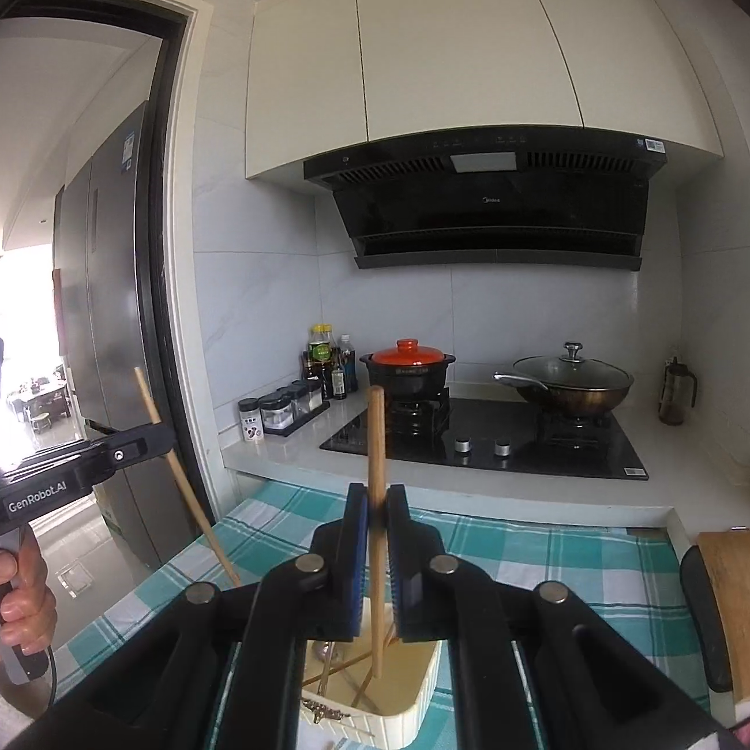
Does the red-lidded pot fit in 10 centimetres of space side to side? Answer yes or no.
no
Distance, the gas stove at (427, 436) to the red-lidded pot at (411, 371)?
I get 16.4 centimetres.
